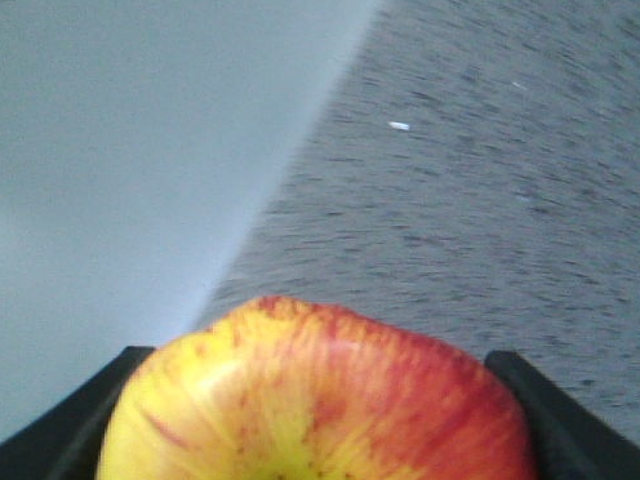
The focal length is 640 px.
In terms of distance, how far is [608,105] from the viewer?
0.287 metres

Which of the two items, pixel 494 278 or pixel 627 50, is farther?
pixel 627 50

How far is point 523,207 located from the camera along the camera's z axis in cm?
27.6

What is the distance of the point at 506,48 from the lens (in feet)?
0.986

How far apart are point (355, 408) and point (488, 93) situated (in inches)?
9.37

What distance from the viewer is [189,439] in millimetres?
85

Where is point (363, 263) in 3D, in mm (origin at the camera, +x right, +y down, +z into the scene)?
(19, 10, 273)

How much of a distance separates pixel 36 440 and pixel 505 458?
0.208ft

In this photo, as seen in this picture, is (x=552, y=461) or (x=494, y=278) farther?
(x=494, y=278)

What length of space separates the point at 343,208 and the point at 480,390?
0.194 m

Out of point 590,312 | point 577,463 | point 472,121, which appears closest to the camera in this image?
point 577,463

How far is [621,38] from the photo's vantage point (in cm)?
29.7

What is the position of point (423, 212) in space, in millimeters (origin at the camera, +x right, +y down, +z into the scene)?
(46, -12, 278)

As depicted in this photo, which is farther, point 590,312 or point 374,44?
point 374,44

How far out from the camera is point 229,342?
8.9 centimetres

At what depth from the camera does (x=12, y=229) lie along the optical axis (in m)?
1.005

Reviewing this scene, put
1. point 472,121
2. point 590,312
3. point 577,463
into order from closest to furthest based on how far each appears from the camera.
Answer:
point 577,463 → point 590,312 → point 472,121

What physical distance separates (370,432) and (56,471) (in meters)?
0.040

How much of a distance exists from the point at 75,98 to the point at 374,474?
105.9 cm

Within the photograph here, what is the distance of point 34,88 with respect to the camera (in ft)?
3.533

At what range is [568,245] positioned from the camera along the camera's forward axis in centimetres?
26.9

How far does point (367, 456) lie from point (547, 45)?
10.43 inches

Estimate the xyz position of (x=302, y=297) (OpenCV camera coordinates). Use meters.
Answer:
(-0.007, 0.024, 0.271)
